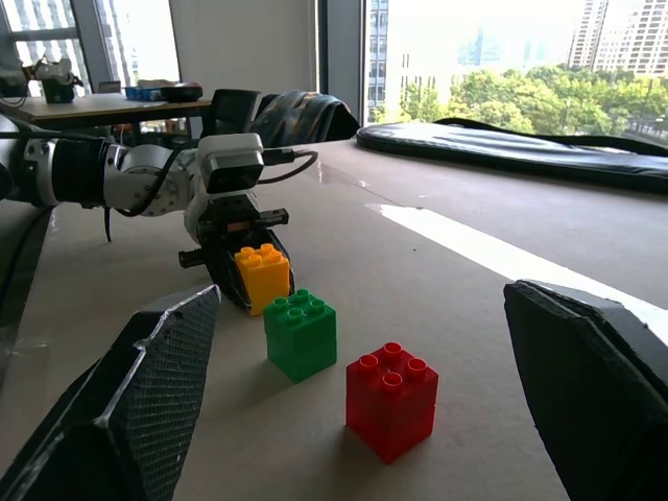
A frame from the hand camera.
More than 70 cm between the camera and the point at (372, 228)?
nope
the depth at the point at (477, 207)? Answer in centimeters. Just the number.
48.6
Next: the point at (615, 265) or the point at (16, 349), which is closer to the camera?
point at (16, 349)
Let me know whether the point at (257, 219) is farther from the camera than 60 cm.
nope
Find the distance between the point at (513, 162) and the camera. Answer in centimeters. Just the number.
64.0
So how far away from us is the point at (475, 158) in this picture? Answer in centimeters. Just the number.
67.9
How far does the point at (513, 162) sit from the point at (475, 158)? Answer in centimeters. Just the number.
6.2
